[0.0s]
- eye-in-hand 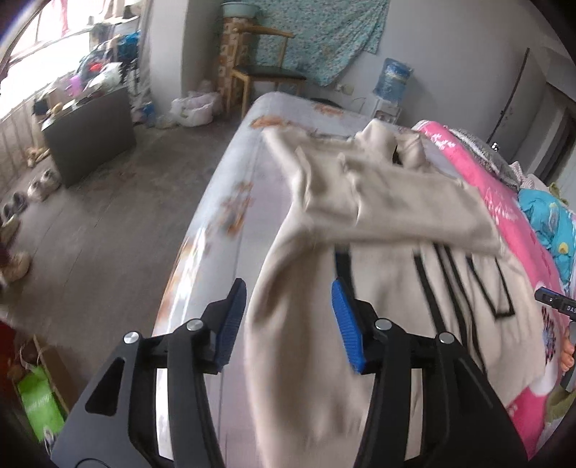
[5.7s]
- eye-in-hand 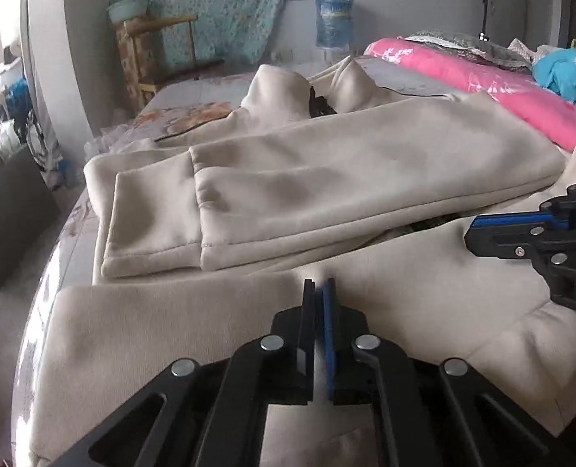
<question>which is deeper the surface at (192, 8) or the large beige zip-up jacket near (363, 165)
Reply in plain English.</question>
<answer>That's the surface at (192, 8).</answer>
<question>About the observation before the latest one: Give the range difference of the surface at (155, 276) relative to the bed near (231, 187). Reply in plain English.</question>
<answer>15.3 inches more distance.</answer>
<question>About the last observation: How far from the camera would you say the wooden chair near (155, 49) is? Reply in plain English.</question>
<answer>It's roughly 58.4 inches from the lens.</answer>
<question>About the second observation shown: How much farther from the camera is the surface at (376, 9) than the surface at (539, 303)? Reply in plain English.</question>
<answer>Depth difference is 56.4 inches.</answer>
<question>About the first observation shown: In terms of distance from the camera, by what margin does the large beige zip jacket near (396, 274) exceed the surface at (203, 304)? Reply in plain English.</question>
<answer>Just about 2.1 inches.</answer>
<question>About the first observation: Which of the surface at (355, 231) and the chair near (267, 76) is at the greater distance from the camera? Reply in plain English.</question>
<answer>That would be the chair near (267, 76).</answer>
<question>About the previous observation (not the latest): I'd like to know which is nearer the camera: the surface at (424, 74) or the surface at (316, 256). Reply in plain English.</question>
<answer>I'd say the surface at (316, 256).</answer>
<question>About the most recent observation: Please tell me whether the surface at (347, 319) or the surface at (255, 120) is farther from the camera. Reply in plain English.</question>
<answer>Probably the surface at (255, 120).</answer>
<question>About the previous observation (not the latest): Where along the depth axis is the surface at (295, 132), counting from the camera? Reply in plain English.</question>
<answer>The surface at (295, 132) sits about 12.9 inches away.</answer>
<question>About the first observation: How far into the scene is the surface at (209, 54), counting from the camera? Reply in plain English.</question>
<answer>Looks like 49.0 inches.</answer>
